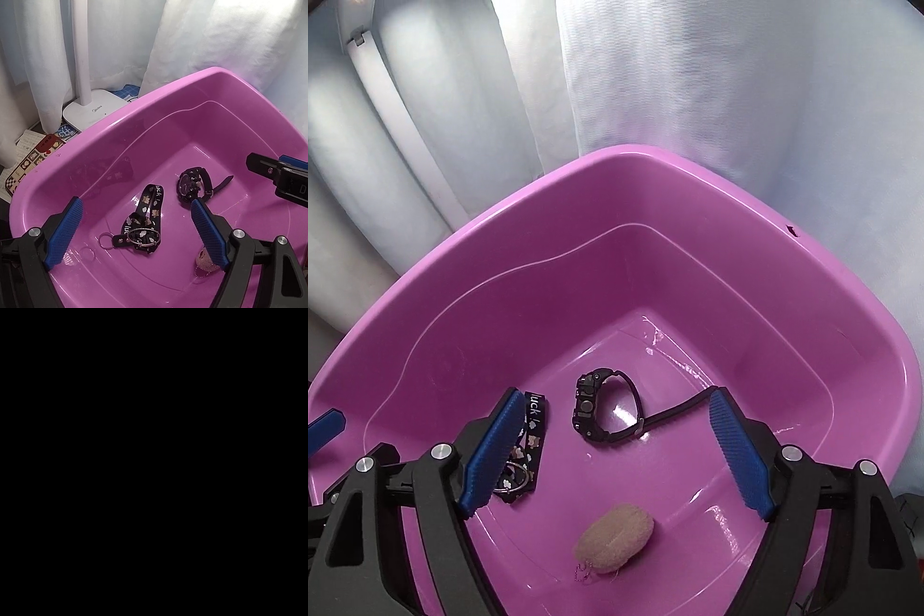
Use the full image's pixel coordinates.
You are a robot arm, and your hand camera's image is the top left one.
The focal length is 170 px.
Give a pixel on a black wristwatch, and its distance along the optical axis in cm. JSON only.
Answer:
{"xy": [192, 185], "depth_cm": 27.0}

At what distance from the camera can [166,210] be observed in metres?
0.288

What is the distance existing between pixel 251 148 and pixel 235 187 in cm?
10.3

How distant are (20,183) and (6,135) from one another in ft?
0.853

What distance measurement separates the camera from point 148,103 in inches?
6.21

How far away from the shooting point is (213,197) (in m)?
0.320

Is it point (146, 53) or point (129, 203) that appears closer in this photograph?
point (129, 203)

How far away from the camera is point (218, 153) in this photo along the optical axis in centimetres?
35.2

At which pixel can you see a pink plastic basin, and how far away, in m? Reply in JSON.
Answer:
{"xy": [109, 133], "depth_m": 0.137}

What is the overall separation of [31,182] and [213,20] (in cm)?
30.9

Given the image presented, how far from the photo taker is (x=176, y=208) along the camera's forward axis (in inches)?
11.57

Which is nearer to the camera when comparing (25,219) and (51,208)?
(25,219)

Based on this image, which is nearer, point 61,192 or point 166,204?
point 61,192

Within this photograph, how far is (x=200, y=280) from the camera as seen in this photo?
22.4 centimetres

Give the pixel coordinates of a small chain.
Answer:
(203, 263)

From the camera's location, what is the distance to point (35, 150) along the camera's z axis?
290 mm

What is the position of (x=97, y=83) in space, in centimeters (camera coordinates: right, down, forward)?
(-13.4, -17.2, 36.6)

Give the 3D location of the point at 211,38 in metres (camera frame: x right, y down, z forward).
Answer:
(0.099, -0.185, 0.211)

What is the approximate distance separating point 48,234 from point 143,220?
20.7 cm

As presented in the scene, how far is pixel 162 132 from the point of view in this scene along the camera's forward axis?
22.7 centimetres
